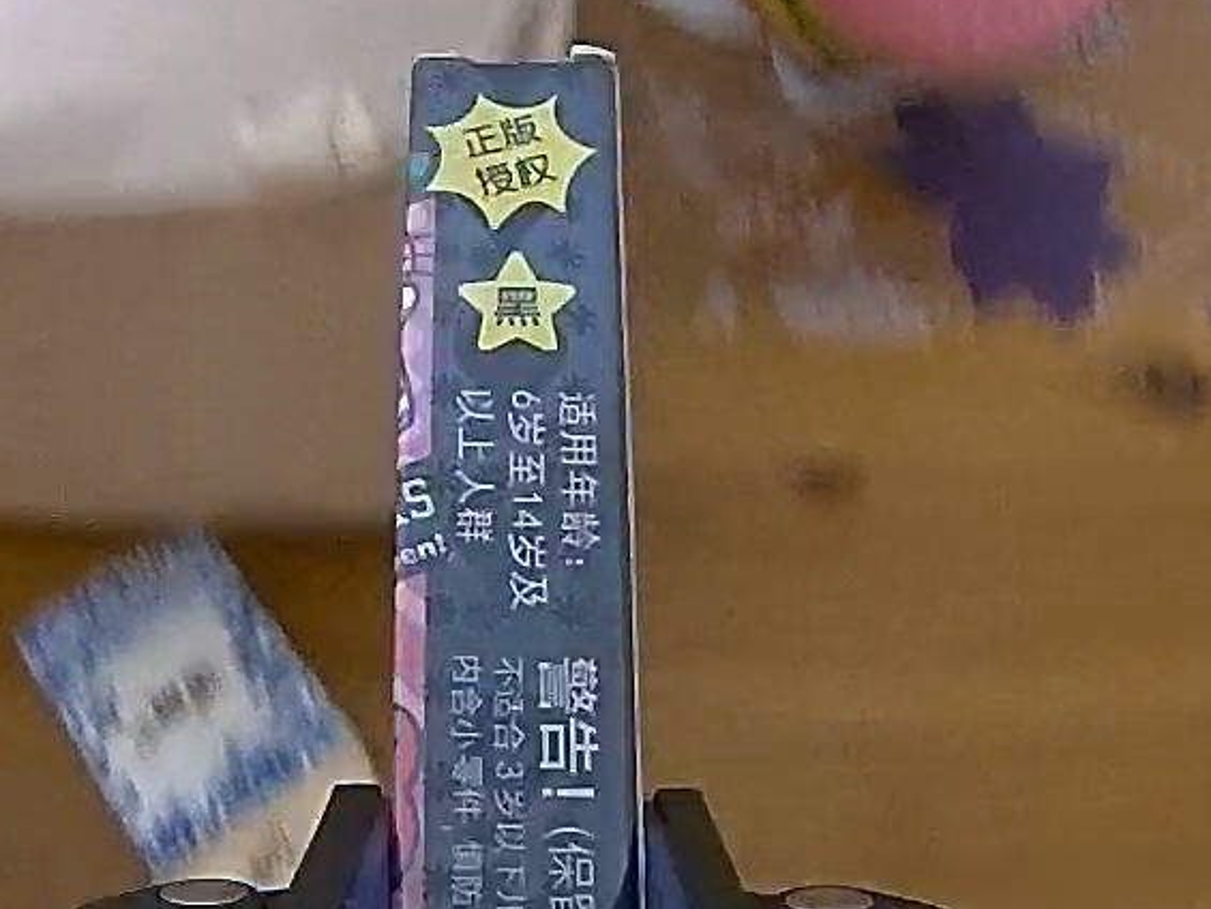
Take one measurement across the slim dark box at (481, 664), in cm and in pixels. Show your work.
True span ≈ 1.9 cm
Edge pixels: (395, 664), (635, 664)
Span in pixels = 635 - 395 = 240 px
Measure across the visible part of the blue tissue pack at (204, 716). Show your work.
True span ≈ 4.7 cm
Edge pixels: (97, 790), (298, 654)
Span in pixels = √((298 - 97)² + (790 - 654)²) = 243 px
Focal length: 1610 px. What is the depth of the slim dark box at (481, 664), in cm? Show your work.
Depth = focal length × true span / span in pixels = 1610 × 1.9 / 240 = 12.7 cm
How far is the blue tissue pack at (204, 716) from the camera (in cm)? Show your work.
Depth = focal length × true span / span in pixels = 1610 × 4.7 / 243 = 31.1 cm
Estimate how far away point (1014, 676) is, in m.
0.314
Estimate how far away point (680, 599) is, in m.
0.331
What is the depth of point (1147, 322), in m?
0.362
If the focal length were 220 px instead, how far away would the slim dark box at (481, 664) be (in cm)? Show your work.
Depth = focal length × true span / span in pixels = 220 × 1.9 / 240 = 1.7 cm
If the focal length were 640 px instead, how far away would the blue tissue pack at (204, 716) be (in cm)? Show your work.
Depth = focal length × true span / span in pixels = 640 × 4.7 / 243 = 12.4 cm
